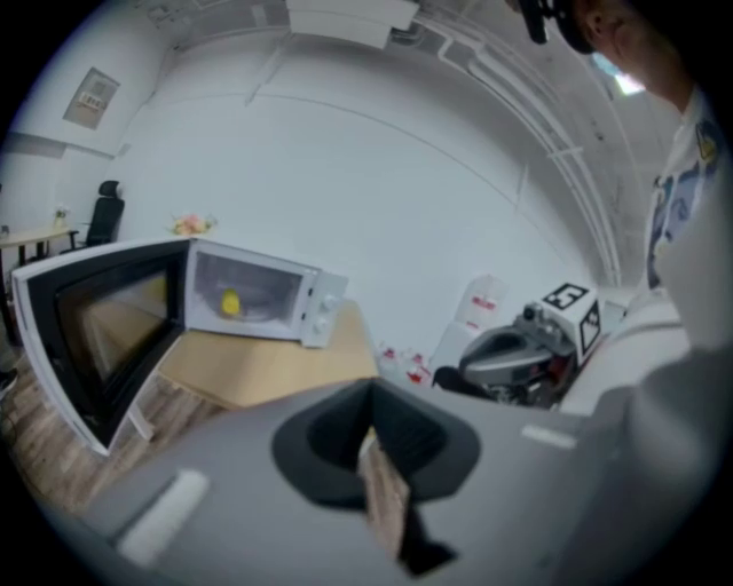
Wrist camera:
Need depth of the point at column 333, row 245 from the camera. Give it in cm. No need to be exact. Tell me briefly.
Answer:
From the lens, the point at column 333, row 245 is about 116 cm away.
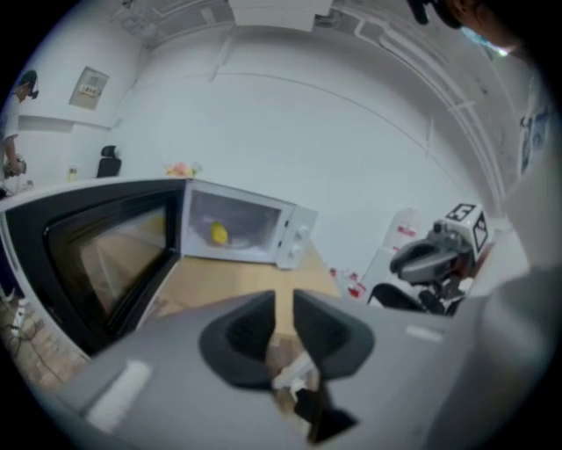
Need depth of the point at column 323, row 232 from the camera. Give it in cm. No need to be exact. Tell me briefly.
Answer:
From the lens, the point at column 323, row 232 is about 122 cm away.
